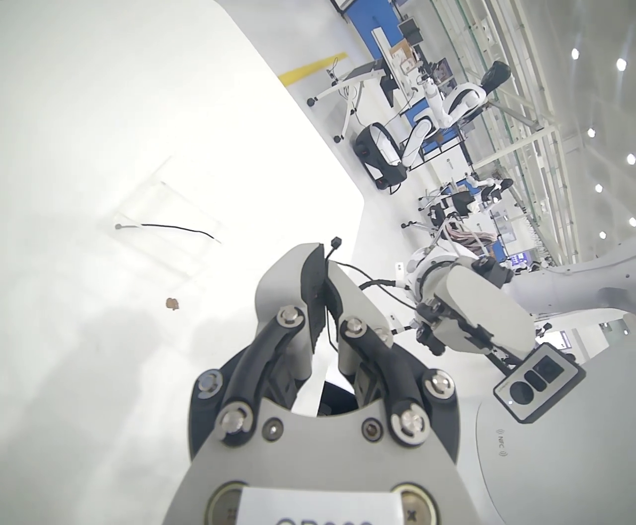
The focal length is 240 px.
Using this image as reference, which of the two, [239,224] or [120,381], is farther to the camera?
[239,224]

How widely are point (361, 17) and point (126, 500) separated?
19.806 feet

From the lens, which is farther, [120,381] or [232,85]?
[232,85]

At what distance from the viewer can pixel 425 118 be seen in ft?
7.109

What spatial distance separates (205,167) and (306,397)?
1.173 feet

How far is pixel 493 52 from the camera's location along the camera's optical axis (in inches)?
164.96

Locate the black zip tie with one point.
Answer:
[337, 242]

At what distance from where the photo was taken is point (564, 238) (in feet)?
14.959

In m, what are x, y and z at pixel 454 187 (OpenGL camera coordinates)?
(2.106, 1.200, -3.764)

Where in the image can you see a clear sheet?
[164, 198]

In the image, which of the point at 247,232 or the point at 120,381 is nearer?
the point at 120,381

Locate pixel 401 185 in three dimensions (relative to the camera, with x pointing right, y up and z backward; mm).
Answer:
(1166, 1143, -3525)

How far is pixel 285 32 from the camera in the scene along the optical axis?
2.322m

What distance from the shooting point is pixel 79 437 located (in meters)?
0.161

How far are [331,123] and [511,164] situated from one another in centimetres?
449.6

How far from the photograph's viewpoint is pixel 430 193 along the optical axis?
4207 millimetres

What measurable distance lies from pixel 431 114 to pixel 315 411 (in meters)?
2.552

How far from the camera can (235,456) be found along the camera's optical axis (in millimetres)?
58

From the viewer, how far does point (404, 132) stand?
3693mm
